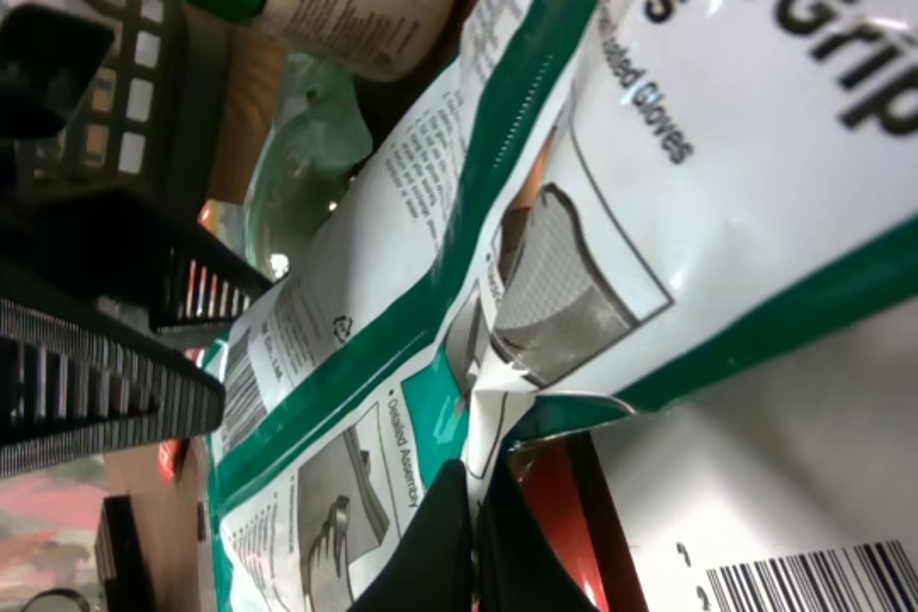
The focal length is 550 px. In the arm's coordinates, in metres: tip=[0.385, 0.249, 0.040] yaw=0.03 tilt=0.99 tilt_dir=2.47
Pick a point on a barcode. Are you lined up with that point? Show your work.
Barcode: at (849, 578)
Going straight down, the gripper lands at: (616, 478)
Error right in the image ≈ 0.043 m
Error up in the image ≈ -0.012 m
Image right, in the arm's axes = (cos(yaw), sin(yaw)) = (cos(0.03), sin(0.03)) = (1.000, 0.030)
Image up, in the arm's axes = (-sin(yaw), cos(yaw)) = (-0.030, 1.000)
Move = error right · image right + error up · image up = 0.043 · (1.000, 0.030) + (-0.012) · (-0.030, 1.000) = (0.043, -0.011) m
New position = tip + move = (0.385, 0.249) + (0.043, -0.011) = (0.428, 0.238) m
Distance to move = √(0.043² + (-0.011)²) = 0.044 m
Lined up (within 0.02 m)? 0.044 ≥ 0.02, so no
